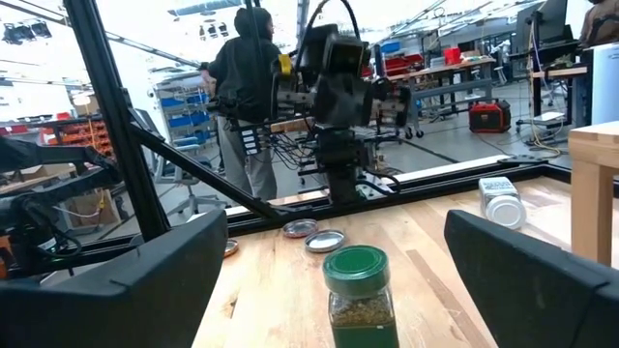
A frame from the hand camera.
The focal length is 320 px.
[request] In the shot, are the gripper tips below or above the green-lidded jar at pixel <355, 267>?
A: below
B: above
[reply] B
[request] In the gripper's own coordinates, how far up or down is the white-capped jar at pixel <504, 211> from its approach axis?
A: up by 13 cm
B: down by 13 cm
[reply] B
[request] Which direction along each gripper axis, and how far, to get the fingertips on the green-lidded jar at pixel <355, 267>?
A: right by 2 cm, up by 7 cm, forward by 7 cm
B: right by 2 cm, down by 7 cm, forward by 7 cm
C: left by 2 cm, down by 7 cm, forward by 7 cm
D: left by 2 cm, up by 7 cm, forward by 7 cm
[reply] B
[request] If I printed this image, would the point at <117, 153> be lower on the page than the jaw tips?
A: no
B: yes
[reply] A
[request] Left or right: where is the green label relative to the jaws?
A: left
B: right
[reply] B
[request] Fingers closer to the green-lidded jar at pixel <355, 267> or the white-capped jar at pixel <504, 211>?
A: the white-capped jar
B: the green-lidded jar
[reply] B
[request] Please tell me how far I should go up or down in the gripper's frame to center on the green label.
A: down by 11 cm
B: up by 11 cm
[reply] A
